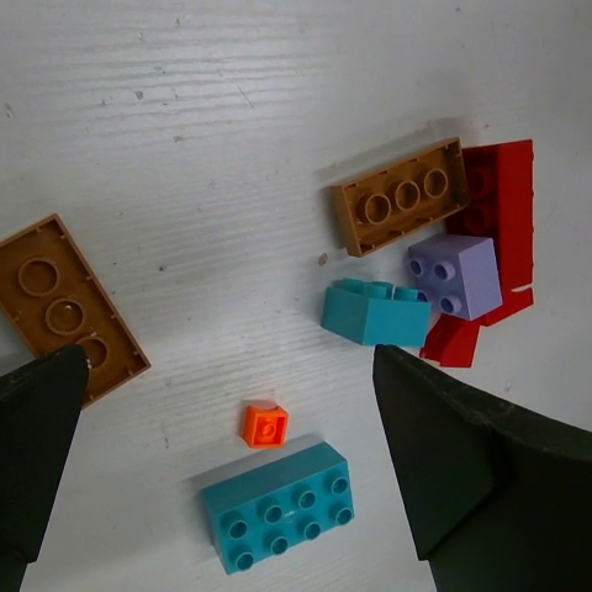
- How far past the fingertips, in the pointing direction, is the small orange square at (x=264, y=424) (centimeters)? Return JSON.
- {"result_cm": 0.8}
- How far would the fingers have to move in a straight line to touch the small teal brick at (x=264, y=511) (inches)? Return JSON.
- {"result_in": 3.4}
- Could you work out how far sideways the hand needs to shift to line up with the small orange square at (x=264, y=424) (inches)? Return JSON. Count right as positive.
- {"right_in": 0.6}
